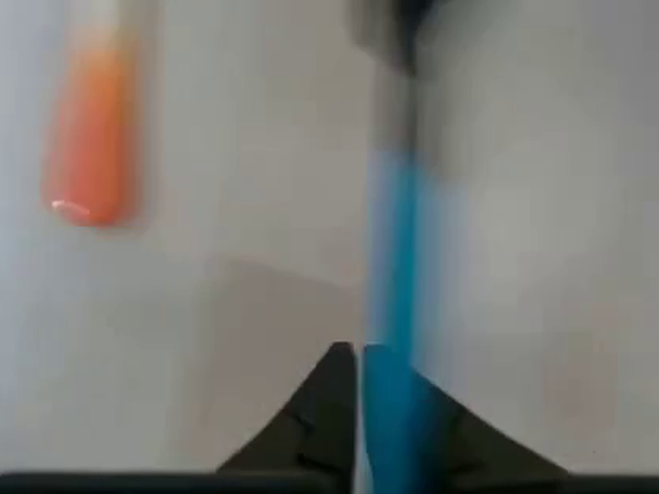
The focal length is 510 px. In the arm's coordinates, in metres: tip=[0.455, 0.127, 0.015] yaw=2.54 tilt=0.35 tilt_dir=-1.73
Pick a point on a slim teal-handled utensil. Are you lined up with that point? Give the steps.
Slim teal-handled utensil: pixel (390, 268)
Going straight down, the gripper lands at: (369, 352)
Gap right in the image ≈ 0.005 m
Gap up in the image ≈ 0.021 m
Image right, in the arm's axes = (cos(yaw), sin(yaw)) = (cos(2.54), sin(2.54)) = (-0.824, 0.566)
Image up, in the arm's axes = (-sin(yaw), cos(yaw)) = (-0.566, -0.824)
Move = gap right * image right + gap up * image up = 0.005 * (-0.824, 0.566) + 0.021 * (-0.566, -0.824) = (-0.016, -0.014) m
Goal = tip + move = (0.455, 0.127) + (-0.016, -0.014) = (0.439, 0.113) m
Length of the move = sqrt((-0.016)^2 + (-0.014)^2) = 0.021 m
Lined up (within 0.02 m)? 0.021 >= 0.02, so no
